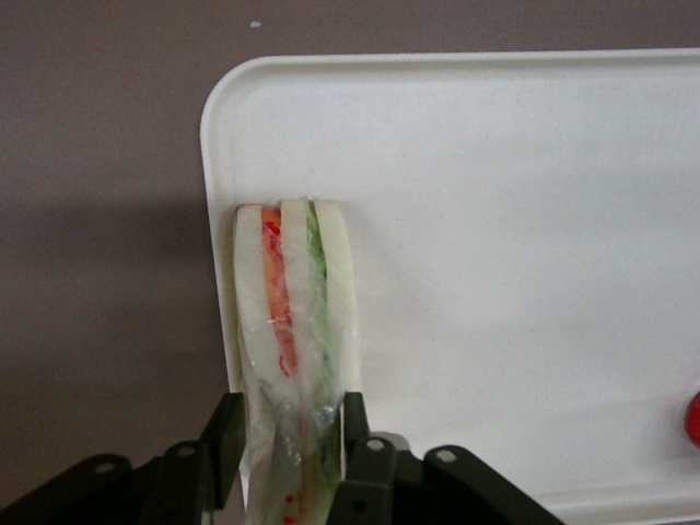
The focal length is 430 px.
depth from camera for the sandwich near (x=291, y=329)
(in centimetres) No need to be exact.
16 cm
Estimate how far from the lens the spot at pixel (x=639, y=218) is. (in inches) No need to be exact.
9 in
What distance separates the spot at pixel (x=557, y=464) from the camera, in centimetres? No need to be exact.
25 cm
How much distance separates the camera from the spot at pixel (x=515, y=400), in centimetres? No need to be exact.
24 cm
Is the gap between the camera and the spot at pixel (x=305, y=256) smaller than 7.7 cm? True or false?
false
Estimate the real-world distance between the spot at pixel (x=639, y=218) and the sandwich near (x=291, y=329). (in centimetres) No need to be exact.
19 cm
